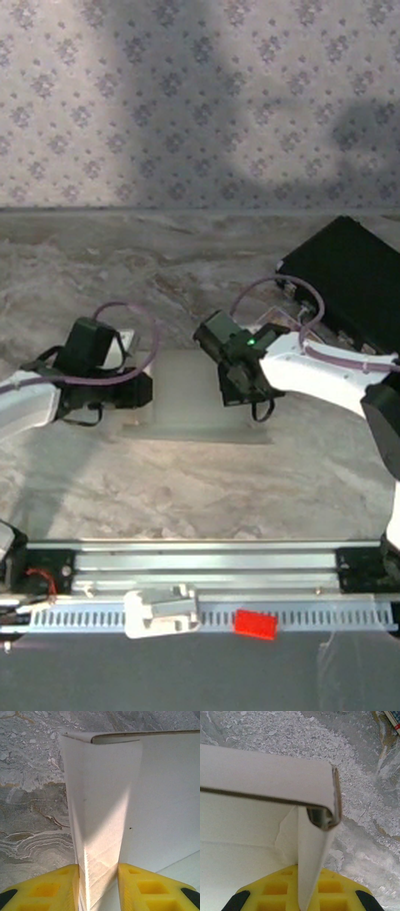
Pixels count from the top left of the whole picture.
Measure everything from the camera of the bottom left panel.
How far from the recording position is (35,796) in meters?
0.116

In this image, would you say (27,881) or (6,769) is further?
(6,769)

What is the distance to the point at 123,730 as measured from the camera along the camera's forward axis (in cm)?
15.1

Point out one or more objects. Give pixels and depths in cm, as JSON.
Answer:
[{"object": "folded side wall", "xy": [100, 819], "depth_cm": 7.3}]

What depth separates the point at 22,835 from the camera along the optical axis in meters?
0.112

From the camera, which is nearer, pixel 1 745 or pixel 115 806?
pixel 115 806

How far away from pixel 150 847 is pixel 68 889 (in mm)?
107

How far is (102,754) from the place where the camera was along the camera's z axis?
60 millimetres

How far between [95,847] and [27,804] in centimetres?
6.6

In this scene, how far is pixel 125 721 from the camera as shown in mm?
152

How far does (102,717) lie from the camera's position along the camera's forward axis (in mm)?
142

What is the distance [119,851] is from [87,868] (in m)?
0.020

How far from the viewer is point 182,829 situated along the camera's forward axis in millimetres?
168

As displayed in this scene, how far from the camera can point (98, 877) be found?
0.085m

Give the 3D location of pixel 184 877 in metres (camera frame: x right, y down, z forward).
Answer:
(0.094, 0.073, 0.181)

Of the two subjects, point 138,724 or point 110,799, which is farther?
point 138,724

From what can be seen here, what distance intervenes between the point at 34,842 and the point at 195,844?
0.178 meters

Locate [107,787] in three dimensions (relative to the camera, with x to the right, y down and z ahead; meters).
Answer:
(0.003, -0.010, 0.068)
